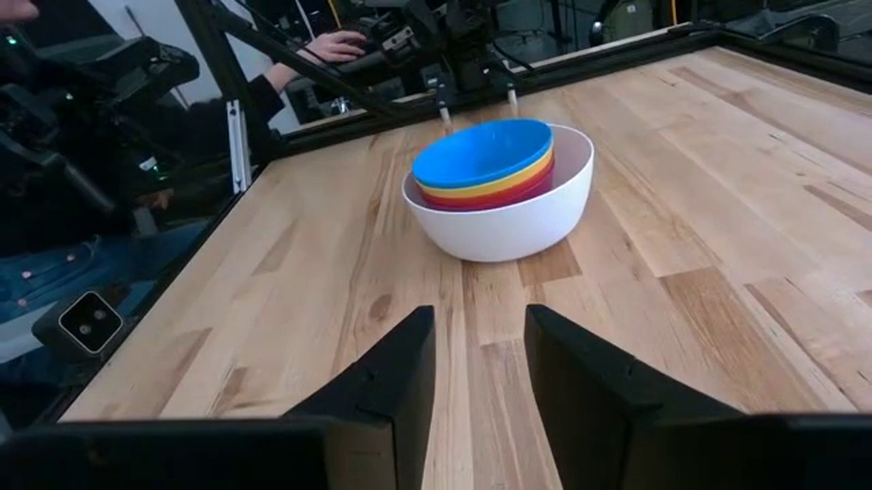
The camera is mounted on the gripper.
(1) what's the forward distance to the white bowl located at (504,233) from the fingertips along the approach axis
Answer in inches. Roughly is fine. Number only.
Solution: 8
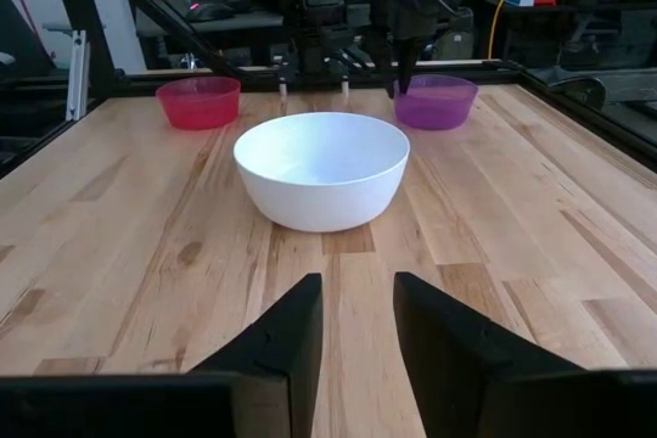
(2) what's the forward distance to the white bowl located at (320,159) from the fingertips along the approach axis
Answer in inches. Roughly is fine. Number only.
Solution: 13
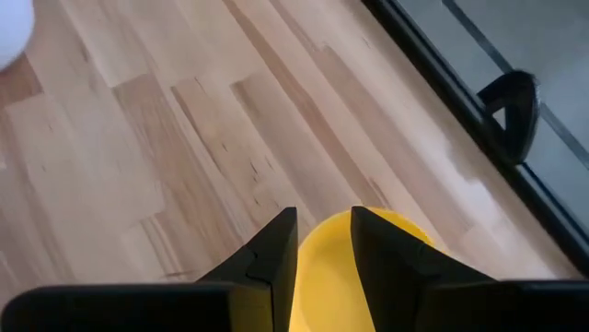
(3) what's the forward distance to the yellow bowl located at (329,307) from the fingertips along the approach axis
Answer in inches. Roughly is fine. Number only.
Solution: 3
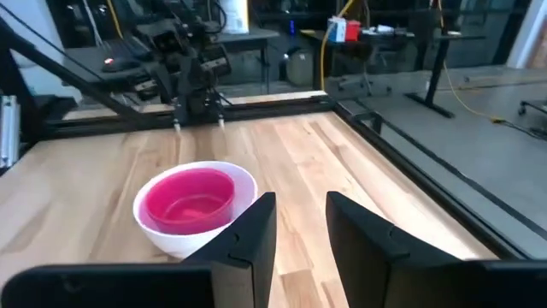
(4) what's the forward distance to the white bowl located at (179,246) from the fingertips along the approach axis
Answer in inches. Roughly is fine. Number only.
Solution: 7
